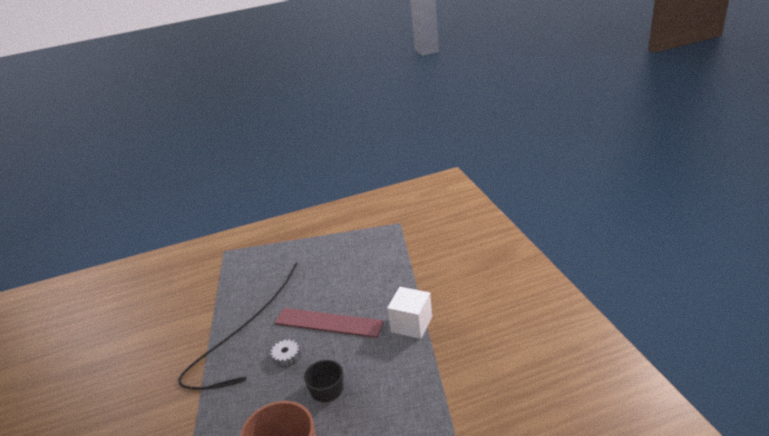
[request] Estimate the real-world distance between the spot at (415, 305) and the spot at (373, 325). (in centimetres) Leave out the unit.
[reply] 7.4
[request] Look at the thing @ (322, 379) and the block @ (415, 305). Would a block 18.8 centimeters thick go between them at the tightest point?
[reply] no
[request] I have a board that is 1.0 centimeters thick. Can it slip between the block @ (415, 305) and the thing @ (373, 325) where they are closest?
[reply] yes
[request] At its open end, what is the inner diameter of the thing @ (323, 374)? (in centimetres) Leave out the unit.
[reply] 4.4
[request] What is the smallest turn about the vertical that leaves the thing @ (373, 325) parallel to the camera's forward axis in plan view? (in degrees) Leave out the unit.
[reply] 70
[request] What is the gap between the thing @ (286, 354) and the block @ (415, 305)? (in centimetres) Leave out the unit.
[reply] 12.3
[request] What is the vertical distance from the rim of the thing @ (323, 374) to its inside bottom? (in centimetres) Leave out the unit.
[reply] 2.3
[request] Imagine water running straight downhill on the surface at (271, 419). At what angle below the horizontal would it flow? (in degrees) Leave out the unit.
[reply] 85
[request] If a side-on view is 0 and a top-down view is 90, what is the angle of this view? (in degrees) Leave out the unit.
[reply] 34
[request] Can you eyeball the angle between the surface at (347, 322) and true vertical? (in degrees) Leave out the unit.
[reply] 90
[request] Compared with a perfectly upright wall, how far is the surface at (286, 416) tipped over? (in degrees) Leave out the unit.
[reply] 6
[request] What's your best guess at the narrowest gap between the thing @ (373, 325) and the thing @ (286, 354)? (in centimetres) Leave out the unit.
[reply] 3.5
